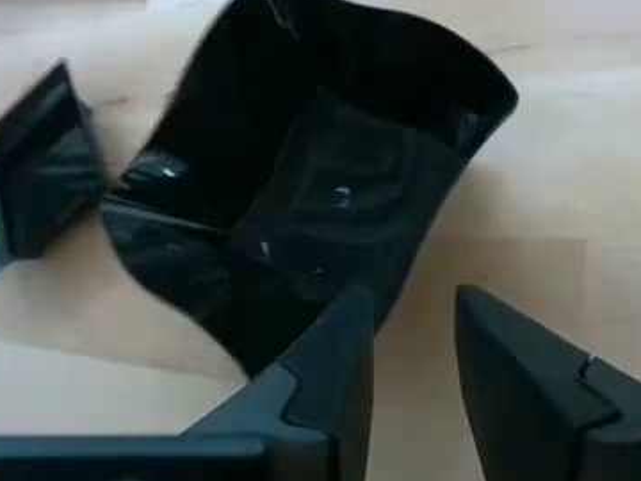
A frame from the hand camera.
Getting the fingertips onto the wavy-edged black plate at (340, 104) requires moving 20 millimeters to the left, 27 millimeters up and 75 millimeters forward.
